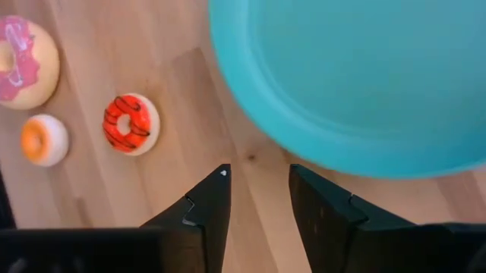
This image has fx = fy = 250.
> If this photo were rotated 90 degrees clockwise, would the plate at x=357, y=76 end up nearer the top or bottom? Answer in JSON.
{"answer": "bottom"}
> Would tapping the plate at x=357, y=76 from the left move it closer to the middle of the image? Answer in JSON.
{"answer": "no"}
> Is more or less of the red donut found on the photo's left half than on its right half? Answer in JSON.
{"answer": "more"}
